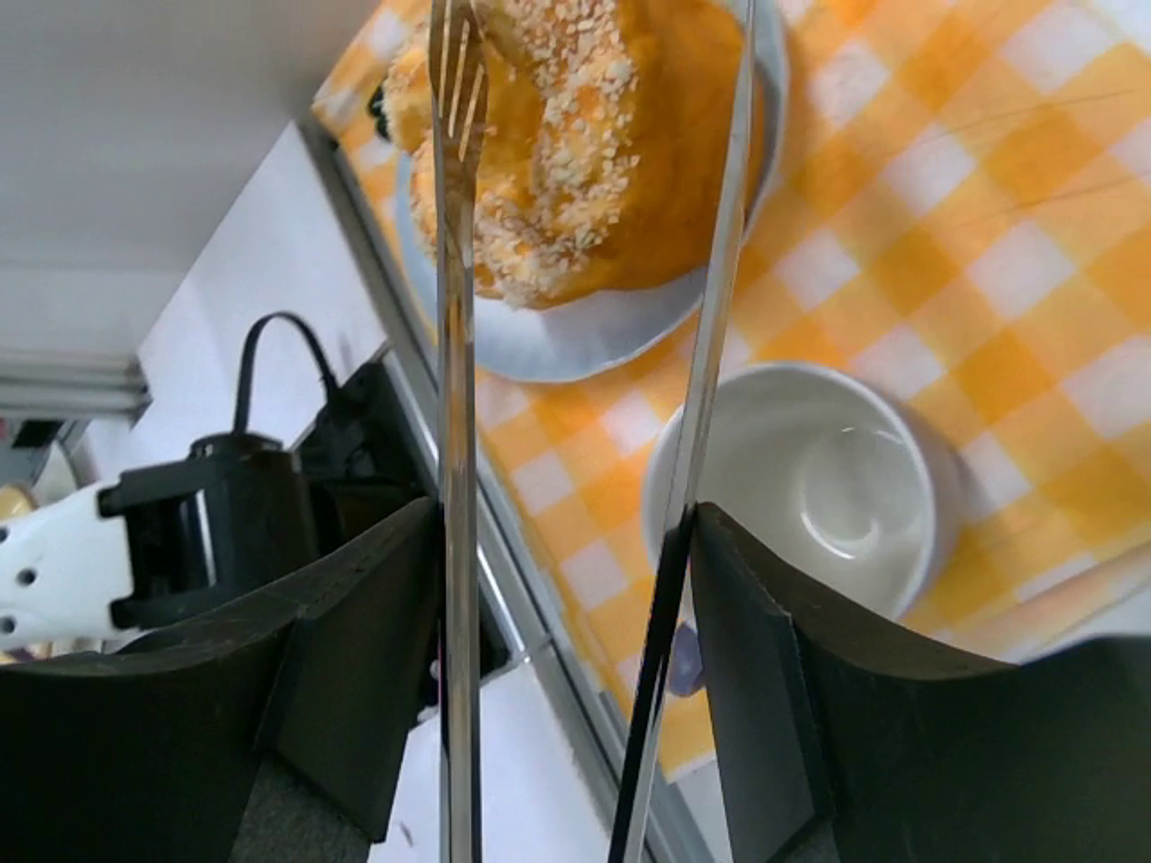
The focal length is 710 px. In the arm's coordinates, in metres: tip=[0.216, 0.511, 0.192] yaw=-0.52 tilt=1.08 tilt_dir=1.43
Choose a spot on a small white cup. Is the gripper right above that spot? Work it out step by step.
Small white cup: pixel (837, 477)
Going straight down, the gripper lands at: (806, 505)
Offset right in the picture ≈ 0.012 m
Offset up in the picture ≈ 0.011 m
Picture right, in the arm's axes = (cos(yaw), sin(yaw)) = (cos(-0.52), sin(-0.52)) = (0.868, -0.497)
Picture up, in the arm's axes = (-sin(yaw), cos(yaw)) = (0.497, 0.868)
Move = offset right × picture right + offset up × picture up = 0.012 × (0.868, -0.497) + 0.011 × (0.497, 0.868) = (0.016, 0.004) m
Goal = tip + move = (0.216, 0.511) + (0.016, 0.004) = (0.232, 0.515) m
Length of the move = √(0.016² + 0.004²) = 0.016 m
Lined up (within 0.02 m)? 0.016 < 0.02, so yes
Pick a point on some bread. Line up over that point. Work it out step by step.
Bread: pixel (608, 97)
Going straight down, the gripper lands at: (806, 505)
Offset right in the picture ≈ -0.022 m
Offset up in the picture ≈ 0.123 m
Picture right, in the arm's axes = (cos(yaw), sin(yaw)) = (cos(-0.52), sin(-0.52)) = (0.868, -0.497)
Picture up, in the arm's axes = (-sin(yaw), cos(yaw)) = (0.497, 0.868)
Move = offset right × picture right + offset up × picture up = -0.022 × (0.868, -0.497) + 0.123 × (0.497, 0.868) = (0.042, 0.118) m
Goal = tip + move = (0.216, 0.511) + (0.042, 0.118) = (0.258, 0.629) m
Length of the move = √(0.042² + 0.118²) = 0.125 m
Lined up to begin with (within 0.02 m)? 0.125 ≥ 0.02, so no
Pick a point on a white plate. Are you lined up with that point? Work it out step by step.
White plate: pixel (585, 337)
Going straight down, the gripper lands at: (806, 505)
Offset right in the picture ≈ -0.086 m
Offset up in the picture ≈ 0.071 m
Picture right, in the arm's axes = (cos(yaw), sin(yaw)) = (cos(-0.52), sin(-0.52)) = (0.868, -0.497)
Picture up, in the arm's axes = (-sin(yaw), cos(yaw)) = (0.497, 0.868)
Move = offset right × picture right + offset up × picture up = -0.086 × (0.868, -0.497) + 0.071 × (0.497, 0.868) = (-0.039, 0.104) m
Goal = tip + move = (0.216, 0.511) + (-0.039, 0.104) = (0.177, 0.615) m
Length of the move = √((-0.039)² + 0.104²) = 0.111 m
Lined up (within 0.02 m)? 0.111 ≥ 0.02, so no
